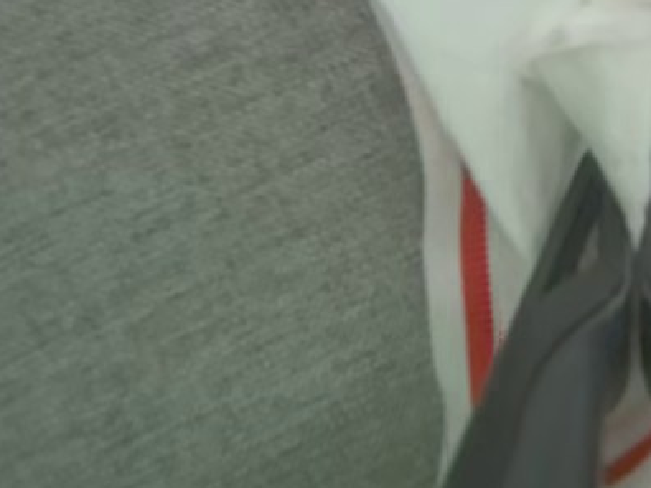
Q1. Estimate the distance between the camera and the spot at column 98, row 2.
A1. approximately 11.4 cm

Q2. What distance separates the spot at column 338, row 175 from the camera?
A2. approximately 11.0 cm

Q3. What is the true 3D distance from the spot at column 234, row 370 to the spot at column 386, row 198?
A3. approximately 2.9 cm

